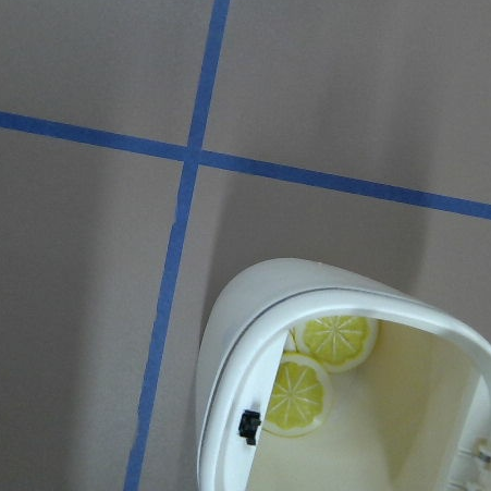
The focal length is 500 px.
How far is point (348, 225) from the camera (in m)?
0.342
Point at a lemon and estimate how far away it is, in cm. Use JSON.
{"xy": [302, 393], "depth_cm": 34.0}
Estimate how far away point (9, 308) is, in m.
0.336
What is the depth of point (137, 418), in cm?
34.8
